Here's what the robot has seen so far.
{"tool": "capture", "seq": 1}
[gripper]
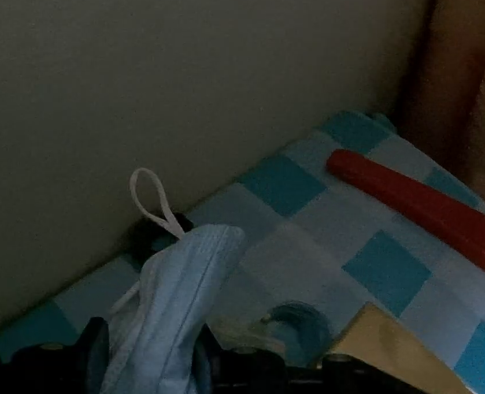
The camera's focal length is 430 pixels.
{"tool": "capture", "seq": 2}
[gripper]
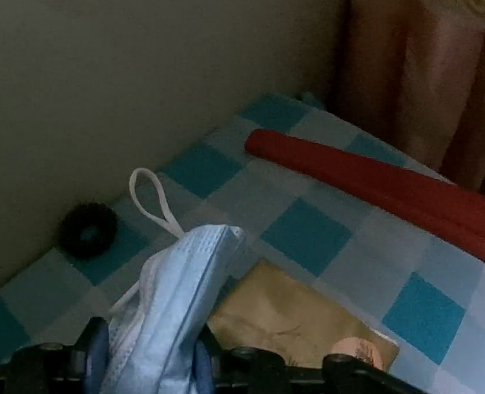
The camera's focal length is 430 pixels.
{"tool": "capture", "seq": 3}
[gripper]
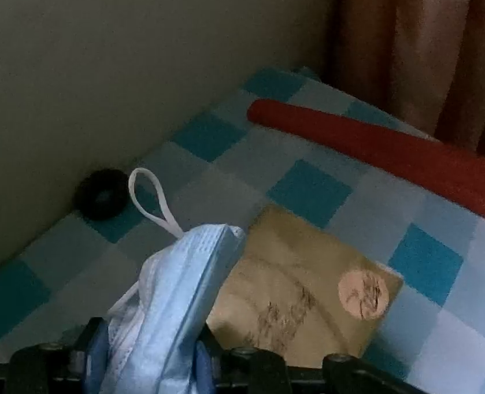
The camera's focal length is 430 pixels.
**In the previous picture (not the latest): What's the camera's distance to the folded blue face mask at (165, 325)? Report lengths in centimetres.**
14 cm

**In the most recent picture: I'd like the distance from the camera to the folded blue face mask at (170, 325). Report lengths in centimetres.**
14 cm

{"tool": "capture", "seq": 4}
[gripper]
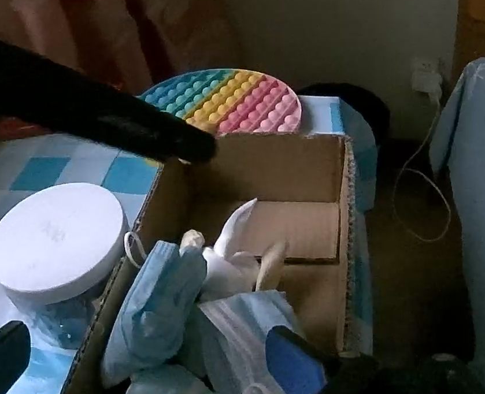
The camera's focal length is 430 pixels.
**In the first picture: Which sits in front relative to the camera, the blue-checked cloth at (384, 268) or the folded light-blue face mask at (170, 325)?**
the folded light-blue face mask

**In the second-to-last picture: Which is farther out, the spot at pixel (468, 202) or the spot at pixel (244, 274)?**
the spot at pixel (468, 202)

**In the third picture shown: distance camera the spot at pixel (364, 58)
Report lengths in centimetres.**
55 cm

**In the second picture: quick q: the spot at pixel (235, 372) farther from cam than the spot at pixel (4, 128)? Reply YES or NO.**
NO

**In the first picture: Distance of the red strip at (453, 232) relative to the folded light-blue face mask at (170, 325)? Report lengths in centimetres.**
27 cm

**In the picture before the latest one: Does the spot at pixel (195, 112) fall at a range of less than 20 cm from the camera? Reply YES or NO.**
NO

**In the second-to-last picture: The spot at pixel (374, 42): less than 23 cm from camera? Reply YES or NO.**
NO

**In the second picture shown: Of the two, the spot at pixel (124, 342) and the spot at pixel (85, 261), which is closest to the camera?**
the spot at pixel (124, 342)

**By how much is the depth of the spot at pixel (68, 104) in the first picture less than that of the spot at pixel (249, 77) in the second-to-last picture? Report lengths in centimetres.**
27 cm

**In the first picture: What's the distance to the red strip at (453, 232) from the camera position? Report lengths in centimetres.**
32 cm

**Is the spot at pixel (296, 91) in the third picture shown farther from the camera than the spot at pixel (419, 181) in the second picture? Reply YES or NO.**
YES

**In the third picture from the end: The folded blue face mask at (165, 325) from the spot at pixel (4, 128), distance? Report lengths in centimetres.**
16 cm

